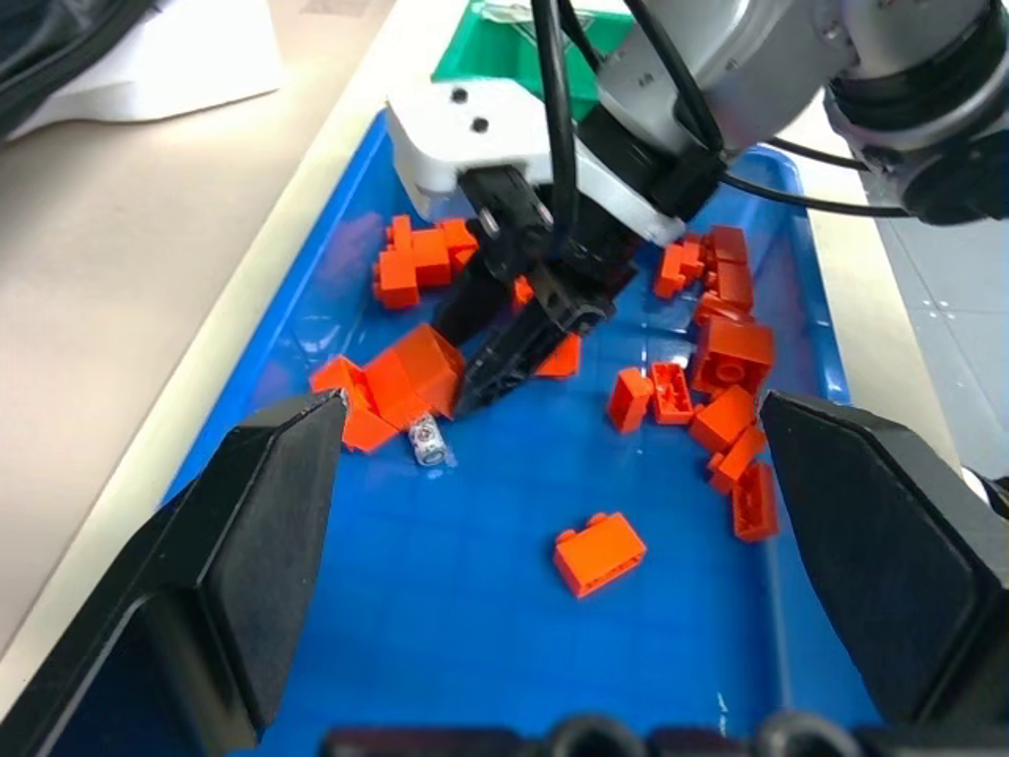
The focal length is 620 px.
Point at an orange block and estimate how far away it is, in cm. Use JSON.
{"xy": [596, 555], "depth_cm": 23.2}
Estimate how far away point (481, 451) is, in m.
0.27
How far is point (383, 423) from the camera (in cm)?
26.1
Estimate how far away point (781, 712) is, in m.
0.21
